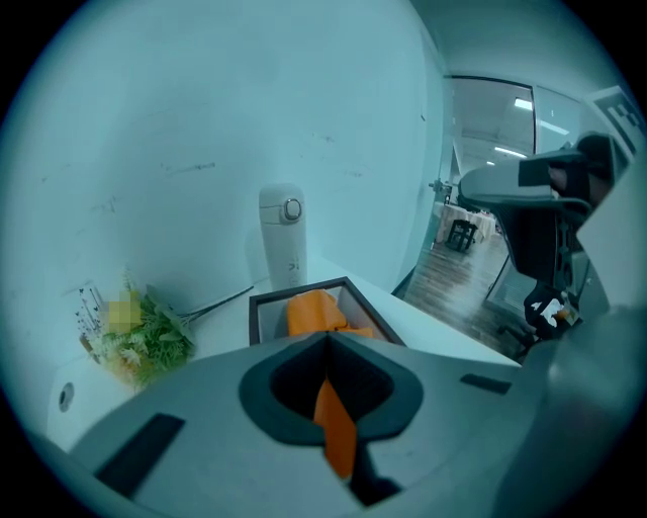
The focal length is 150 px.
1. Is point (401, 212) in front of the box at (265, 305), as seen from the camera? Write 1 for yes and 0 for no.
0
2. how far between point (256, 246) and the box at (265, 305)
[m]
0.166
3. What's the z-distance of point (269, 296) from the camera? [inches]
6.4
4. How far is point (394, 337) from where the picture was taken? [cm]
12.8
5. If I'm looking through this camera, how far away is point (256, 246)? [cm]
28.9
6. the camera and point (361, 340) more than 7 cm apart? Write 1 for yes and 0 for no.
1
